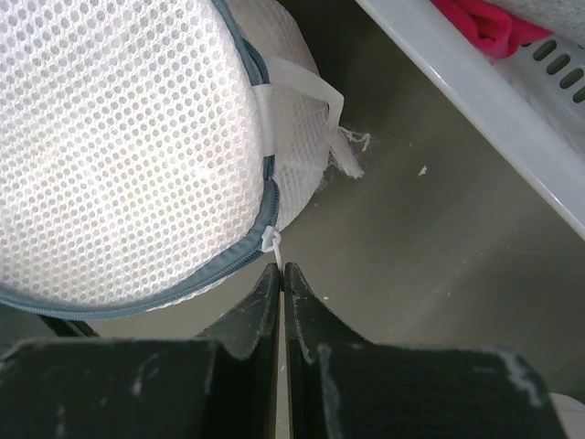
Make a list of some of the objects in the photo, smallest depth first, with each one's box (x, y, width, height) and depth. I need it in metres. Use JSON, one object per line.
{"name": "white plastic basket", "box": [357, 0, 228, 239], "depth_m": 0.102}
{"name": "red cloth", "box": [431, 0, 121, 59], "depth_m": 0.131}

